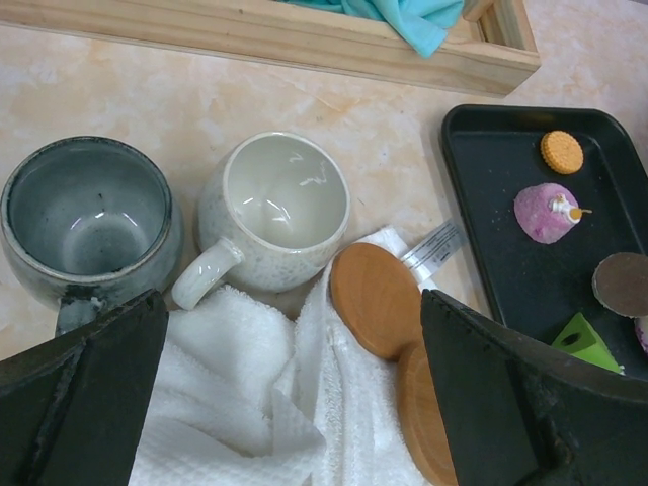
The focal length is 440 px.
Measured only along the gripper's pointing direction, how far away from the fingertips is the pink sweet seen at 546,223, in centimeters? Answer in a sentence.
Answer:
The along-axis distance from the fingertips to the pink sweet seen at 546,223 works out to 18.6 centimeters.
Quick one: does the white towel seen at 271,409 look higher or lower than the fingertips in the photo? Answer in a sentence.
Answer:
In the photo, the white towel seen at 271,409 appears lower than the fingertips.
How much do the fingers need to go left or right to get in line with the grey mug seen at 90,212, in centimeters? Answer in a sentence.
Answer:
I need to move sideways to line up with the grey mug seen at 90,212, and the move is 13.5 centimeters to the left.
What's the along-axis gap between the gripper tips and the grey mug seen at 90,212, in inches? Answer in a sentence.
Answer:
Projected onto the approach axis, the distance from the fingertips to the grey mug seen at 90,212 comes to 4.8 inches.
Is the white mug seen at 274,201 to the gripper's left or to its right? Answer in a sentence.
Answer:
In the photo, the white mug seen at 274,201 is found to the left of the gripper.
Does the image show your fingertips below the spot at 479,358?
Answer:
No.
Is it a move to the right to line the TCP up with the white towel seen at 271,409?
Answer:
no
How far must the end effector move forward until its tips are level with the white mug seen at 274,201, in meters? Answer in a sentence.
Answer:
The approach depth from the fingertips to the white mug seen at 274,201 is about 0.150 meters.
